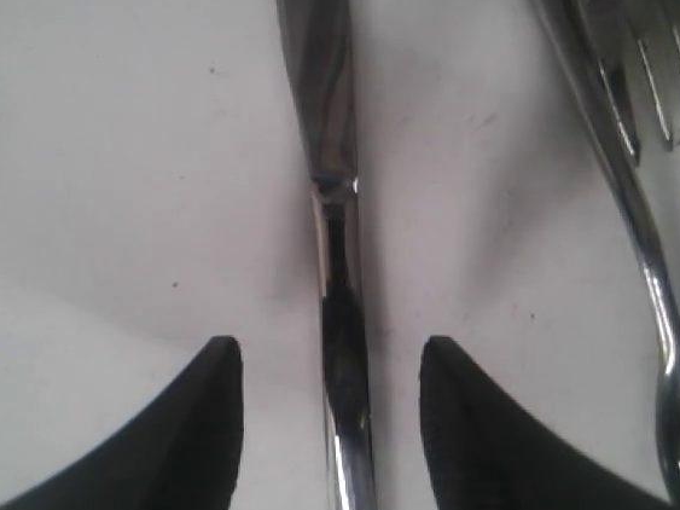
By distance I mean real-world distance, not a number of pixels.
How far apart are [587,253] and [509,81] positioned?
0.04 meters

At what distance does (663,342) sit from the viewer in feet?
0.46

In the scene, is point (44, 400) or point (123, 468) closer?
point (123, 468)

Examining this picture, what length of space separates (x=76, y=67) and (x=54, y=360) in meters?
0.07

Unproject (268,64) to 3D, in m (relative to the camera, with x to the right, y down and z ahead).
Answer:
(-0.016, -0.044, 0.134)

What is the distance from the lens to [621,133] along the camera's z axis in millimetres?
136

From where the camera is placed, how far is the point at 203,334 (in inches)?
5.42

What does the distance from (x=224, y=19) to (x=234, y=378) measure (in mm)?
81

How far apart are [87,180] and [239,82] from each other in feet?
0.14

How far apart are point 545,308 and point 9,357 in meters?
0.12

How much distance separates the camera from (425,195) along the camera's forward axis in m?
0.14

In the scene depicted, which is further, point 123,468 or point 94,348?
point 94,348

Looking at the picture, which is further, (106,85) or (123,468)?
(106,85)

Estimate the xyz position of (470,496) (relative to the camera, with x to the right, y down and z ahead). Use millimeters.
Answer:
(19, 34, 88)

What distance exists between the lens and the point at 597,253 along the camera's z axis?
0.14 metres

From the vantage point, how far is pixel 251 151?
0.14 m

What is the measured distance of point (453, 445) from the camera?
97 mm

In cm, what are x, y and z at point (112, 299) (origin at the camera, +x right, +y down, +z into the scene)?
(-5.2, 1.0, 13.7)

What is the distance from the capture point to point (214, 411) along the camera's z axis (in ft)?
0.31

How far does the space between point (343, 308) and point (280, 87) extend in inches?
2.07

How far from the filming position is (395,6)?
13.4 cm
